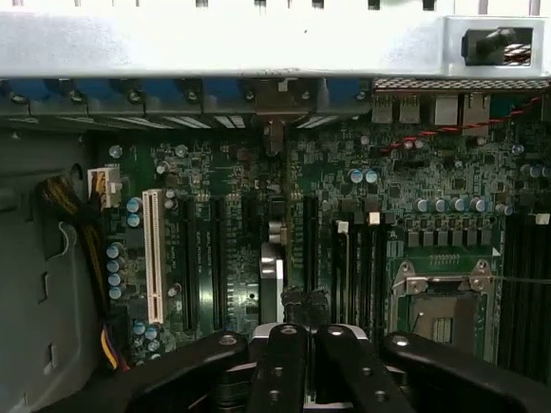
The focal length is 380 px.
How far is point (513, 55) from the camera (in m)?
0.10
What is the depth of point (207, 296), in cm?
25.2
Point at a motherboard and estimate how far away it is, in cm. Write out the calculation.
Position in the image: (366, 225)
Edge pixels: (109, 241), (504, 236)
Span in the image = √((504 − 109)² + (241 − 236)²) = 395 px
Real span ≈ 27.1 cm
Distance = focal length × real span / span in the image = 380 × 27.1 / 395 = 26.1 cm
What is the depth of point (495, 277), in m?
0.26
